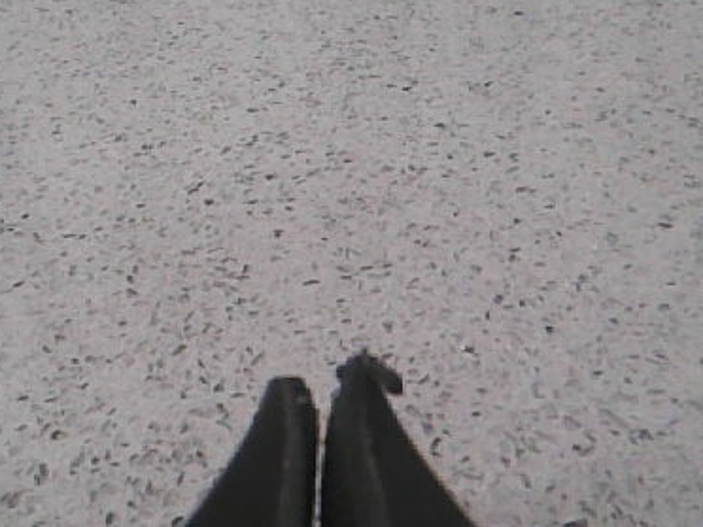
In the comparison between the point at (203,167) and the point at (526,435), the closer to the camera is the point at (526,435).
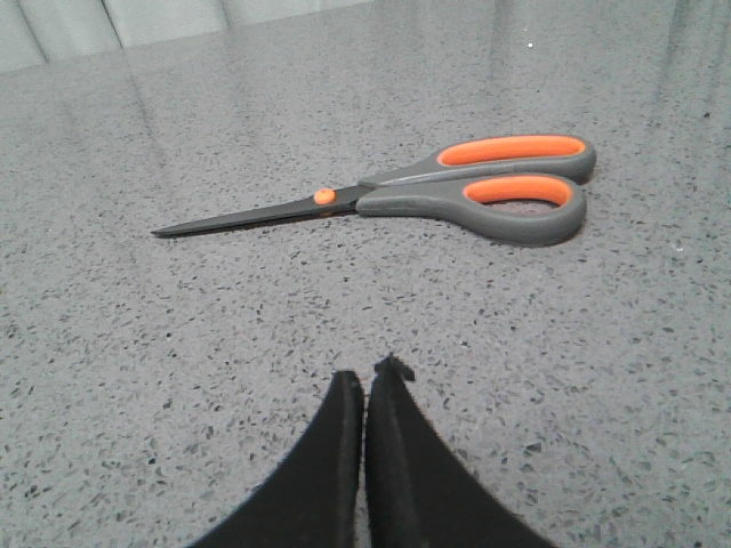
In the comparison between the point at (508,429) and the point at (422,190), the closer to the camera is the point at (508,429).
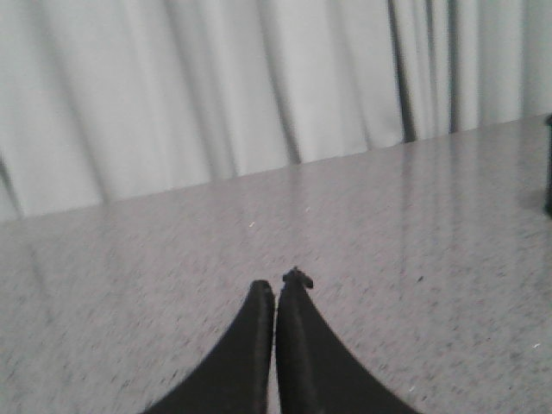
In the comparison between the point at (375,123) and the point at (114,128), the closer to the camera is the point at (114,128).
